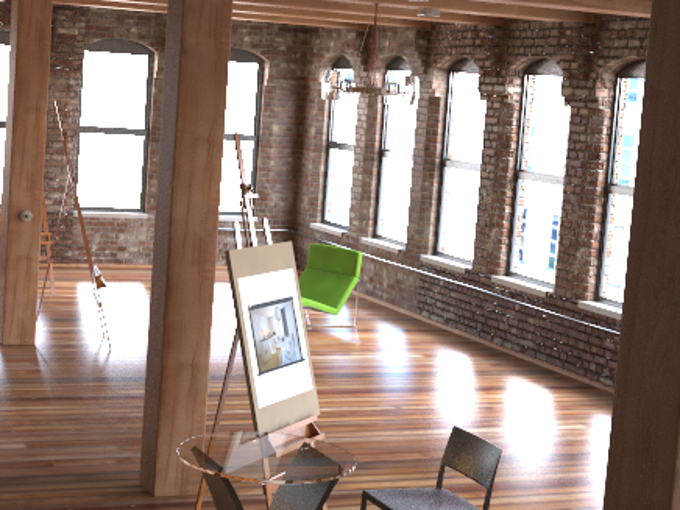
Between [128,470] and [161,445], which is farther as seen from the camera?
[128,470]

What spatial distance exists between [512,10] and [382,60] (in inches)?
169

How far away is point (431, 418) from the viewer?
1043 cm

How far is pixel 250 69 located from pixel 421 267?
169 inches

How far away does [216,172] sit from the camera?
7.79m

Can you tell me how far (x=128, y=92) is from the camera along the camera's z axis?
17147 mm

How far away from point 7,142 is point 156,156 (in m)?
5.49

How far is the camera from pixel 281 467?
5.41m

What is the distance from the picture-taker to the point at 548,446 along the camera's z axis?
987 centimetres

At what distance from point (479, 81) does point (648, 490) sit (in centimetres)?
1032

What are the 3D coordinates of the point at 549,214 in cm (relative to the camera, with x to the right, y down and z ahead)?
(196, -38, 1313)

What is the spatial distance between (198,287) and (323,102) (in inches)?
392

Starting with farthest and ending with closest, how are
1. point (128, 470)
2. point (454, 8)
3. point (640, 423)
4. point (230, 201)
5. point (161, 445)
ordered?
point (230, 201)
point (454, 8)
point (128, 470)
point (161, 445)
point (640, 423)

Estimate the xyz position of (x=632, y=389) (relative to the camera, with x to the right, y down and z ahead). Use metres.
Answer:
(0.82, 0.38, 3.95)

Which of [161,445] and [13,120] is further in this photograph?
[13,120]

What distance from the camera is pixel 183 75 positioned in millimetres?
7628

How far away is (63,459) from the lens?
336 inches

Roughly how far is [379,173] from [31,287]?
5552mm

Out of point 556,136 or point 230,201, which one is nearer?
point 556,136

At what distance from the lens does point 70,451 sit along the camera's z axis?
28.6ft

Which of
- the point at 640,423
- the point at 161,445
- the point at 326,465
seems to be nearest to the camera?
the point at 640,423

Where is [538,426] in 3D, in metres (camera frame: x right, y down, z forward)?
(1.48, 1.28, 10.47)

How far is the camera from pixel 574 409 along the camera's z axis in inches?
439
